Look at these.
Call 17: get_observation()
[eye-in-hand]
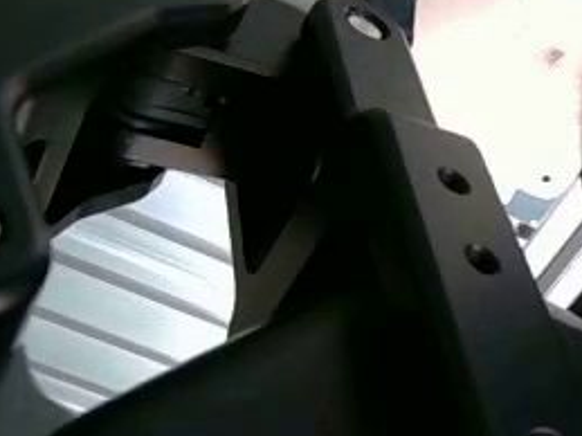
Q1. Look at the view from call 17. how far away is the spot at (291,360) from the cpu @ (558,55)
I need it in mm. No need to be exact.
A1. About 89mm

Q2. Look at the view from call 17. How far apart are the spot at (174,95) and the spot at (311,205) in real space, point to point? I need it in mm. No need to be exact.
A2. About 21mm

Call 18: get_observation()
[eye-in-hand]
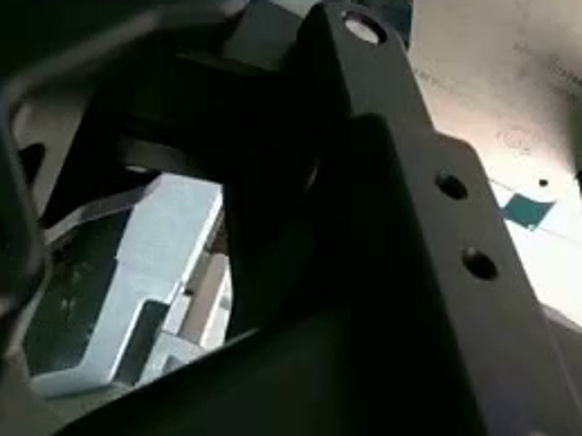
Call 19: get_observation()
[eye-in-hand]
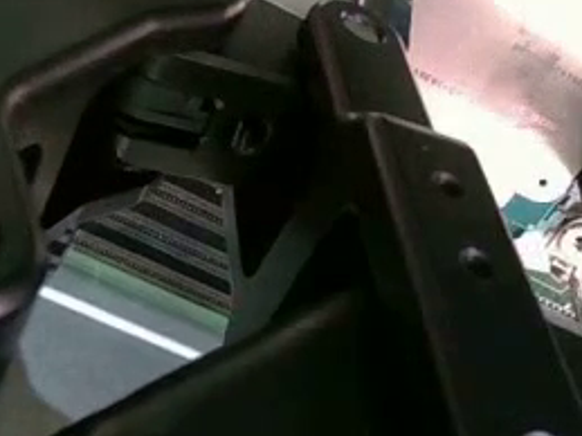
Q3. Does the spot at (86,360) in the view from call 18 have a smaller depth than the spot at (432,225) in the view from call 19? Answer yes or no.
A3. No

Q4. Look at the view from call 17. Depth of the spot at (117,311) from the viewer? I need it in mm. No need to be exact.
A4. About 452mm

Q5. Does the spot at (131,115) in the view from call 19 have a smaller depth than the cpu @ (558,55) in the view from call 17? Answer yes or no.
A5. Yes

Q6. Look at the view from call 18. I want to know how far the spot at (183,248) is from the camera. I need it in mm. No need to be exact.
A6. About 212mm

